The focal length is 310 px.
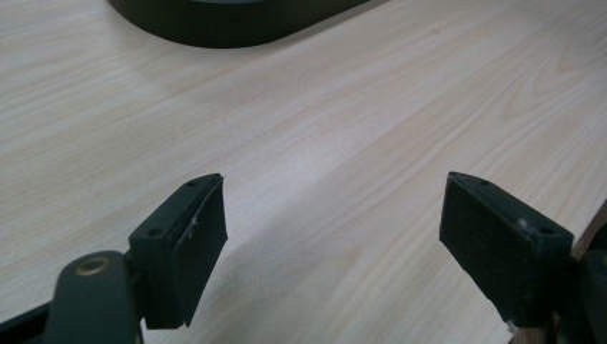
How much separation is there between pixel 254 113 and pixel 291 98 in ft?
0.079

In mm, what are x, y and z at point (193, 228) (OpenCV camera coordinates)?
(-26, 14, 75)

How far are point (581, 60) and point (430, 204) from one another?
20.3cm

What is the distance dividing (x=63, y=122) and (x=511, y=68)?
281 mm

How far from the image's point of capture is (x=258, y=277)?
0.129 meters

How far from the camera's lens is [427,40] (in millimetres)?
221

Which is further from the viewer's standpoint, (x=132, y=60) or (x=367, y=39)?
(x=367, y=39)

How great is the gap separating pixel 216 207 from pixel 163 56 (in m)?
0.125

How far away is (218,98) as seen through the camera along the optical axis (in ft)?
0.551

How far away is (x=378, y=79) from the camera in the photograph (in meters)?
0.195

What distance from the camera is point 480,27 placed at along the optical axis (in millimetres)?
240

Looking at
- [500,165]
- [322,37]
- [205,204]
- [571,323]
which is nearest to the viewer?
[571,323]

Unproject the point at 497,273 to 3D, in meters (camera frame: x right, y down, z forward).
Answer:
(0.046, 0.024, 0.073)

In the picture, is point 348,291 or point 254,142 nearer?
point 348,291

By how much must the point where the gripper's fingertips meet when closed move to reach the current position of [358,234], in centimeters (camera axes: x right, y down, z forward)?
(1.6, 2.3, 3.2)

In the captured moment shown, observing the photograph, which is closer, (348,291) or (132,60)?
(348,291)

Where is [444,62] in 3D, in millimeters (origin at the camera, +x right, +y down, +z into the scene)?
(98, -75, 213)

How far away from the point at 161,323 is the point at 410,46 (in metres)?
0.217

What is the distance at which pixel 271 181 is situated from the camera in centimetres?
15.0

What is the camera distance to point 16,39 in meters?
0.164

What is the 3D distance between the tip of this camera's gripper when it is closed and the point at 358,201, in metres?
0.044

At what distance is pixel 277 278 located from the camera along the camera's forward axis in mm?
130

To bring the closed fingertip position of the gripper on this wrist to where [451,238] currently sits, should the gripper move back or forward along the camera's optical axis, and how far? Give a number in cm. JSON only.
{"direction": "back", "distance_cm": 2.1}

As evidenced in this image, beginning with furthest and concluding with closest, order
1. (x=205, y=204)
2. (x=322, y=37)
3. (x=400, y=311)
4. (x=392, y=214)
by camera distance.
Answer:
(x=322, y=37) > (x=392, y=214) > (x=400, y=311) > (x=205, y=204)

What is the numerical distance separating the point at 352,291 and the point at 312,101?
0.103 m

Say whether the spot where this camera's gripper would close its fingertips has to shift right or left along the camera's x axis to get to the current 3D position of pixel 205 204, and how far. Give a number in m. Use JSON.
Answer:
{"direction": "left", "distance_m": 0.036}

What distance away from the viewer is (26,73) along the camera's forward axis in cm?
15.6
